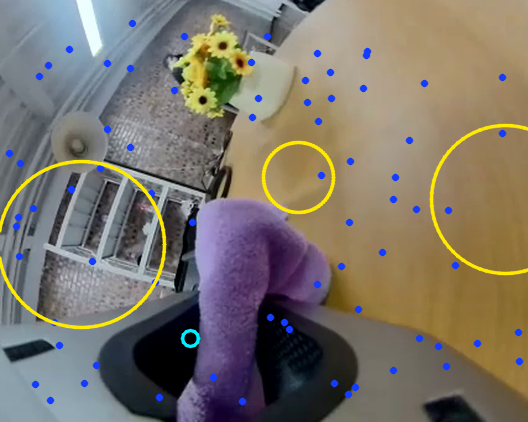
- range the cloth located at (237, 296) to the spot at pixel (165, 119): 3.05 m
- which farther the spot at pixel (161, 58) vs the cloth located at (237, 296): the spot at pixel (161, 58)
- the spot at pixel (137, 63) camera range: 2.19 m
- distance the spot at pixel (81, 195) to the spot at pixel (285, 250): 2.21 m
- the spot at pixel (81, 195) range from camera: 1.33 m
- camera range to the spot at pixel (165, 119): 2.36 m
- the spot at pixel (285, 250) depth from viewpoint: 0.10 m
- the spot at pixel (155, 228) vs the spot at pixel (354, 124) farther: the spot at pixel (155, 228)
